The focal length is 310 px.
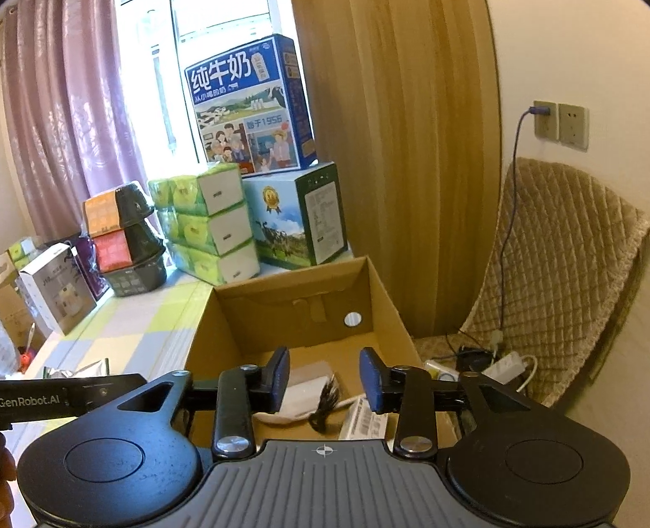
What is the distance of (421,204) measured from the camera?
2.517 ft

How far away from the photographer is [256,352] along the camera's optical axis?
0.450m

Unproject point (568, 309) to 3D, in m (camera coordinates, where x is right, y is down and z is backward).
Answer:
(0.472, 0.082, -0.467)

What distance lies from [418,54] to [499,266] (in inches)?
21.99

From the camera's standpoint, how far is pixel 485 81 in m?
0.622

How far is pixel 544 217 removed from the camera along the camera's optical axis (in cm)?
53.8

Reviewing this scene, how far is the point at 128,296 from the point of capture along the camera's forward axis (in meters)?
0.674

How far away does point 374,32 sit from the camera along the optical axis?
0.557m

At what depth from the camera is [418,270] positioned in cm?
85.9

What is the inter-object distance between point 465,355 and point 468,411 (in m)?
0.757

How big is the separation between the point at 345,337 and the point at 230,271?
0.280 meters

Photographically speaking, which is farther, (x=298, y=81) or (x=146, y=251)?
(x=146, y=251)

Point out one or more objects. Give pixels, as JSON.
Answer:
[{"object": "black cable", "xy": [325, 401]}, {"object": "white spoon", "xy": [282, 416]}]

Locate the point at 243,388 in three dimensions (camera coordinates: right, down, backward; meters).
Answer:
(-0.023, 0.035, -0.080)

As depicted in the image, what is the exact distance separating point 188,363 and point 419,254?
0.697 meters

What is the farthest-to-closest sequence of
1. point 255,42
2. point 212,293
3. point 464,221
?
point 464,221
point 255,42
point 212,293

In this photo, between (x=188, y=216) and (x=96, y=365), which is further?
(x=188, y=216)

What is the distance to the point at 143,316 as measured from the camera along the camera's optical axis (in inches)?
23.32
